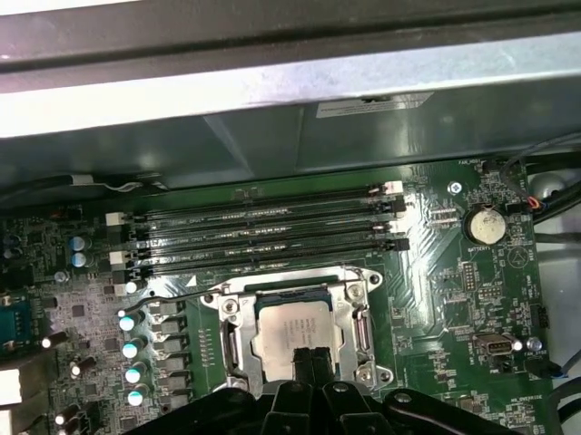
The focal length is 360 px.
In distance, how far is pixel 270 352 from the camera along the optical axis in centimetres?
19.8

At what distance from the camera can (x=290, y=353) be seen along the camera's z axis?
19.7cm

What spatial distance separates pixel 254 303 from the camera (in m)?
0.199

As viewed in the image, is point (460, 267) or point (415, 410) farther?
point (460, 267)

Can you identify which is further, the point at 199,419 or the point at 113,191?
the point at 113,191

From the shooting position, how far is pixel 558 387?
0.187 meters

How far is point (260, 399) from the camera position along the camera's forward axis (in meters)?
0.106

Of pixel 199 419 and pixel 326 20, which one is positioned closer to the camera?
pixel 326 20

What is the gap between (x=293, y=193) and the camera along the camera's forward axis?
0.674ft

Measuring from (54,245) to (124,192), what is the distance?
5.2 centimetres

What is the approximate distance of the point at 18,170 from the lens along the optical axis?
0.442ft

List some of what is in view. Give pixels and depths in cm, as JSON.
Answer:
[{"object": "motherboard", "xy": [454, 299], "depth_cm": 20.7}, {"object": "pale silver square cpu", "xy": [292, 326], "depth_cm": 19.7}]

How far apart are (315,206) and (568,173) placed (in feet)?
0.539

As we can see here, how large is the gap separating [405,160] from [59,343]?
217 millimetres

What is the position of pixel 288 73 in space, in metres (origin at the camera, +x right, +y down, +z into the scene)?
(0.000, -0.023, 0.056)

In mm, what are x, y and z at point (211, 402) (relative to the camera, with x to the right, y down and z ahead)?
(-21, 49, 98)

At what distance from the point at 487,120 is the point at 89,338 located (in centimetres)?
22.6

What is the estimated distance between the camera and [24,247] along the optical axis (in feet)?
0.673
